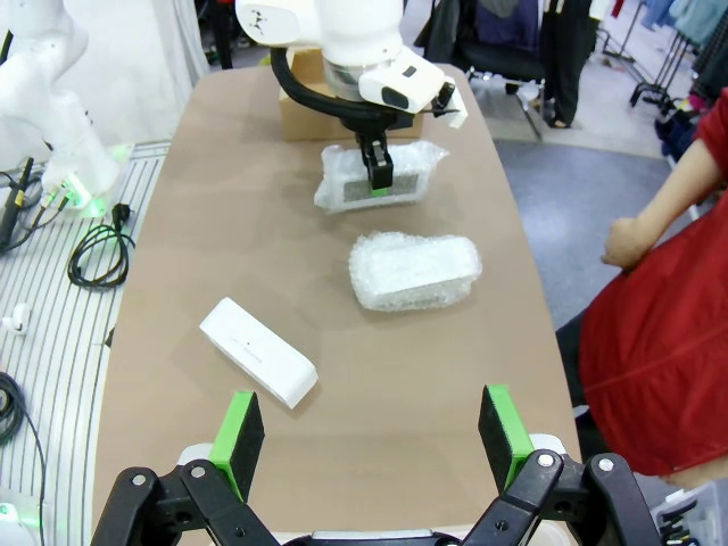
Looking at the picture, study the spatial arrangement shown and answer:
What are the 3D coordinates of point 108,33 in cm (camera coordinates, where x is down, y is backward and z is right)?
(-104.9, -128.3, -108.2)

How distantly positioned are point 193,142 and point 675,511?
6.189 feet

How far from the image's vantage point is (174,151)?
0.681m

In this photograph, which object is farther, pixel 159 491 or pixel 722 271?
pixel 722 271

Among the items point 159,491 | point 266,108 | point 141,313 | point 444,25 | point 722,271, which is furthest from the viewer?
point 444,25

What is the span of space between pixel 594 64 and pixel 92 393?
3799 mm

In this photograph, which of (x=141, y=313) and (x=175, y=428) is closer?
(x=175, y=428)

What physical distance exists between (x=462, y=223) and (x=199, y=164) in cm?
45.3

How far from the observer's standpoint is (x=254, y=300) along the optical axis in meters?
0.529

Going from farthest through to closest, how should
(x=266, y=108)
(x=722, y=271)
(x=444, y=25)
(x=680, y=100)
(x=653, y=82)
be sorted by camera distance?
(x=653, y=82) → (x=680, y=100) → (x=444, y=25) → (x=266, y=108) → (x=722, y=271)

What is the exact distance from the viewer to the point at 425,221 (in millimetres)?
607

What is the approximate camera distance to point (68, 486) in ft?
1.611

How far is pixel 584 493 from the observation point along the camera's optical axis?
0.083 meters

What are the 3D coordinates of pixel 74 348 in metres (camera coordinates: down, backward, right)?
(0.122, -0.617, -0.527)

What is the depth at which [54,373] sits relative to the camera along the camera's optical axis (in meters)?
0.590

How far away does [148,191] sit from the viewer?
2.653ft

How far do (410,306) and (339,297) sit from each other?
0.093 metres

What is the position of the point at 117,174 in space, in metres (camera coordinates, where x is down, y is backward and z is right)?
(-0.248, -0.819, -0.571)

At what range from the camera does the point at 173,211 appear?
23.90 inches

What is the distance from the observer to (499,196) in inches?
25.21

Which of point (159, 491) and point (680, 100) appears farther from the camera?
point (680, 100)

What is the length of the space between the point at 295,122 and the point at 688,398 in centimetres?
72.9

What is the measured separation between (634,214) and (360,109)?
2.051 metres
